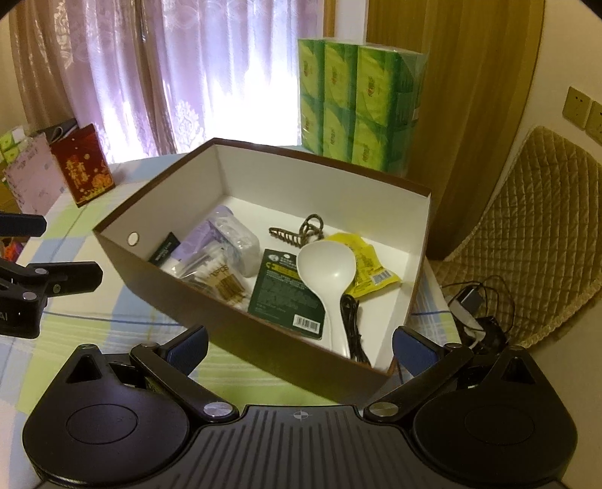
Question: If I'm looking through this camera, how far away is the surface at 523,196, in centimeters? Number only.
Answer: 55.1

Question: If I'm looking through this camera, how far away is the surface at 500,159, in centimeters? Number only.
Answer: 66.8

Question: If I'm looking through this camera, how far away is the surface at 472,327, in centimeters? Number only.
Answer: 53.3

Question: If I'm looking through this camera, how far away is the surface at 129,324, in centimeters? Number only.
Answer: 30.7

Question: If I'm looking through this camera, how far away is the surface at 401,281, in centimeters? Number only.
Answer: 35.7

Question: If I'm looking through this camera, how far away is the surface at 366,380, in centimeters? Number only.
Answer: 17.9

